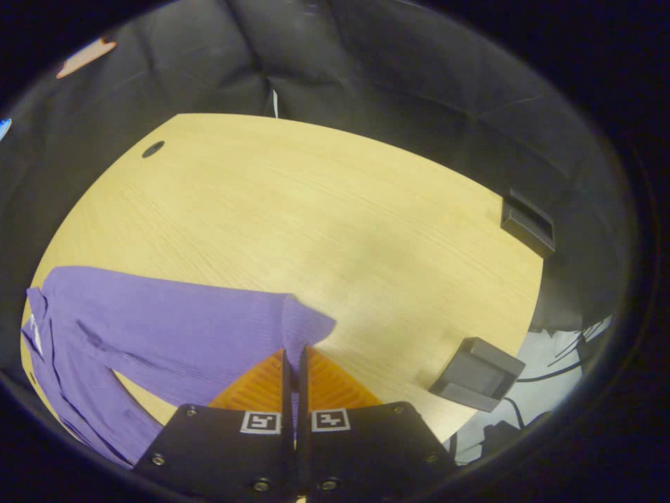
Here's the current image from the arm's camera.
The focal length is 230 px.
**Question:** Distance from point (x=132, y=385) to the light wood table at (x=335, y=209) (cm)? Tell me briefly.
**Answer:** My estimate is 28.9 cm.

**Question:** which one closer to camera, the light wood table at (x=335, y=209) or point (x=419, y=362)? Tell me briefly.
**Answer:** Should be point (x=419, y=362).

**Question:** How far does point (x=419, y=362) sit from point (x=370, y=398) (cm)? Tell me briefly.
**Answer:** Around 7.5 cm.

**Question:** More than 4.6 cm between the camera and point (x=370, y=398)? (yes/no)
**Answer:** yes

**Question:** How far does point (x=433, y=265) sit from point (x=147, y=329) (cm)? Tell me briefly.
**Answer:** Best guess: 25.6 cm.

